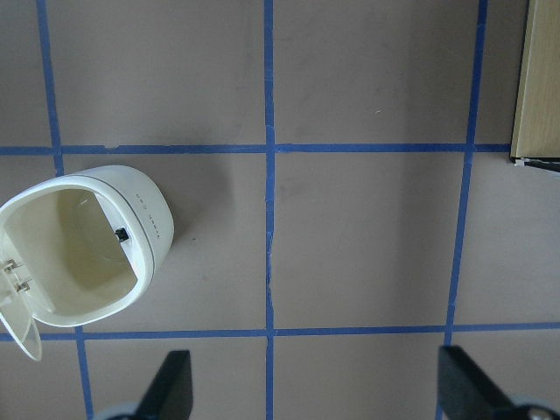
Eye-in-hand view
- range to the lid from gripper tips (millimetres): 283
